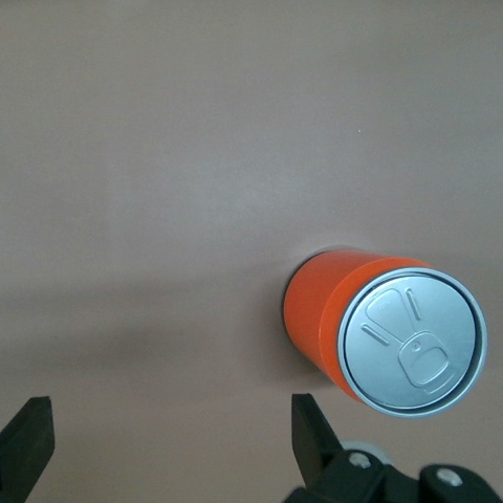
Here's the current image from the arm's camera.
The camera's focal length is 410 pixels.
The grey pull-tab lid, relative to the gripper: left side or right side?
right
The orange can right of the gripper? Answer yes or no.
yes
Still short of the grey pull-tab lid after the jaws advance 0.36 m straight ahead? Answer yes or no.
no
